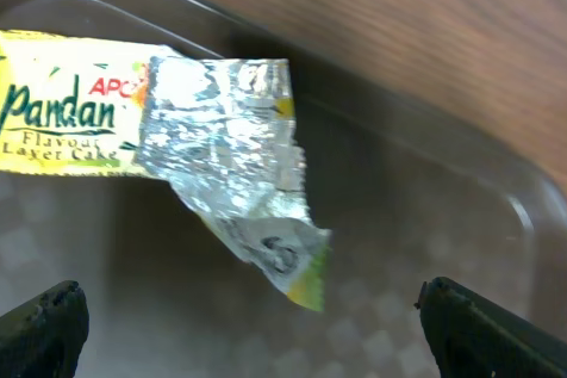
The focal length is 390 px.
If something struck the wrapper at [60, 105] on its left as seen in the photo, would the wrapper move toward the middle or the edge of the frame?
the middle
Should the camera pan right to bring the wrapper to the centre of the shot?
no
